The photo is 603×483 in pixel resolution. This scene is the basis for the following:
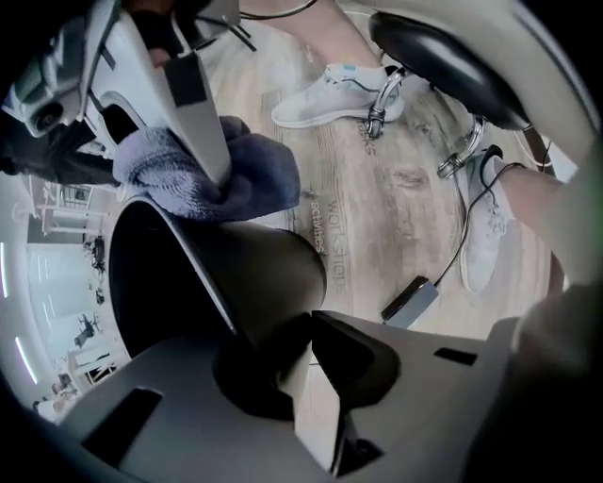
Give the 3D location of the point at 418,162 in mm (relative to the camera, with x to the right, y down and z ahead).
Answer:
(260, -174, 242)

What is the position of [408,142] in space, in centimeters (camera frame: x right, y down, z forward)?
(24.5, -22.6, 24.6)

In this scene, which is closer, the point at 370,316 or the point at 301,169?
the point at 370,316

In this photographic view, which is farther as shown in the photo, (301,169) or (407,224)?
(301,169)

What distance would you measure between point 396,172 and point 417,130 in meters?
0.151

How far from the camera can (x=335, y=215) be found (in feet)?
0.915

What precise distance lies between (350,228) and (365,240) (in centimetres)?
3.7

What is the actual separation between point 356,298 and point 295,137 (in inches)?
15.35

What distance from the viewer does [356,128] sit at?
270mm

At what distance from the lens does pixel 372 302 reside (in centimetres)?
25.9

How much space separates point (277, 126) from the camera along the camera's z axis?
0.310 metres

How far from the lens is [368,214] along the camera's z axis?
0.266 meters

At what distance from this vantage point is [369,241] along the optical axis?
264 mm

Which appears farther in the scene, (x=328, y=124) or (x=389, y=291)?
(x=328, y=124)

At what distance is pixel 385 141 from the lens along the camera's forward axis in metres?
0.257

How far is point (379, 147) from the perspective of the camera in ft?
0.855

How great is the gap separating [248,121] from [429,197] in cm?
50.9
